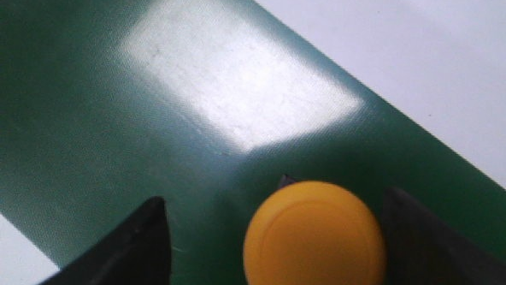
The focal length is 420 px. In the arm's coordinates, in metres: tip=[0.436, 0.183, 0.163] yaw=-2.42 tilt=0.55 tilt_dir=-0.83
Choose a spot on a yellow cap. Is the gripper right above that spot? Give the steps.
Yellow cap: pixel (314, 252)
Where the gripper would land: (281, 226)
Error right in the picture ≈ 0.008 m
Error up in the picture ≈ -0.006 m
Picture right, in the arm's axes = (cos(yaw), sin(yaw)) = (cos(-2.42), sin(-2.42)) = (-0.751, -0.661)
Picture up, in the arm's axes = (-sin(yaw), cos(yaw)) = (0.661, -0.751)
Move = error right * picture right + error up * picture up = 0.008 * (-0.751, -0.661) + (-0.006) * (0.661, -0.751) = (-0.010, -0.001) m
Target = tip + move = (0.436, 0.183) + (-0.010, -0.001) = (0.426, 0.182) m
Distance to move = sqrt((-0.010)^2 + (-0.001)^2) = 0.010 m
Lined up (within 0.02 m)? 0.010 < 0.02, so yes
